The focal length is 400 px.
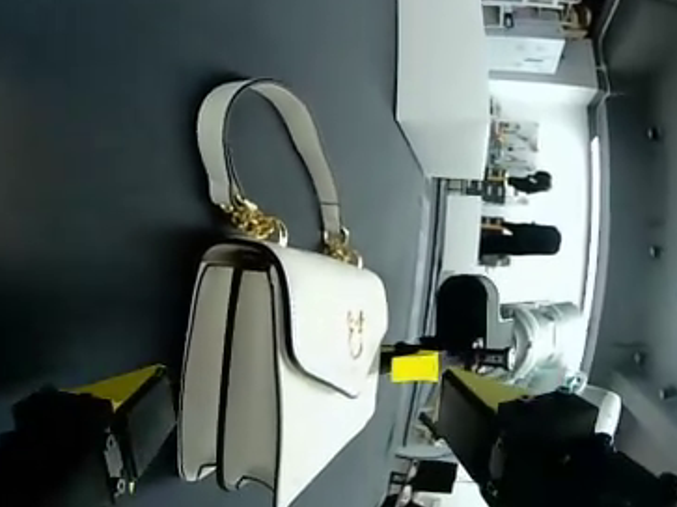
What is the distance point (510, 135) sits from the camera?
5.060 m

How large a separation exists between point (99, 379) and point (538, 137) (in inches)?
229.87

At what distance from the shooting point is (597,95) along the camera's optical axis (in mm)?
4335

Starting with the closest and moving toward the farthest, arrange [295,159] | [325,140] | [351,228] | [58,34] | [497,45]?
1. [58,34]
2. [295,159]
3. [325,140]
4. [351,228]
5. [497,45]

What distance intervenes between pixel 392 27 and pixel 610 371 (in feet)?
17.596

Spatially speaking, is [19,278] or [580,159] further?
[580,159]

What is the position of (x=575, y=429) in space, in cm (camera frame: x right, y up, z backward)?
(5.2, -3.8, -6.9)

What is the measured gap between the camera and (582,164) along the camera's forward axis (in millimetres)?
4670

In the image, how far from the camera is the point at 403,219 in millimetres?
720

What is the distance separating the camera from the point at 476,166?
0.757 metres

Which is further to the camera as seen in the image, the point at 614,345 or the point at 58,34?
the point at 614,345

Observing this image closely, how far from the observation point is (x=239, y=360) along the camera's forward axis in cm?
17.5

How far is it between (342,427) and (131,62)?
259 mm

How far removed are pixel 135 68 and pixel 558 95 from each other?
5.928 metres

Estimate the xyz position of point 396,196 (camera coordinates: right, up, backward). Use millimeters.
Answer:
(95, 92, -638)

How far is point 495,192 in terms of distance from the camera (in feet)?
16.388

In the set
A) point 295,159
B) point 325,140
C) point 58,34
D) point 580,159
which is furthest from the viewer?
point 580,159

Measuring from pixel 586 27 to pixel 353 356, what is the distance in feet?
17.182

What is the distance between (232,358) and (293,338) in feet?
0.102

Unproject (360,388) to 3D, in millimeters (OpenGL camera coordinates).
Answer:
(19, -105, -295)

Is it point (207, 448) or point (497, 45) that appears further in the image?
point (497, 45)

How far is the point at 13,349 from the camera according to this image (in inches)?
3.88

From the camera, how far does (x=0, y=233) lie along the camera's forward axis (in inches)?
3.67
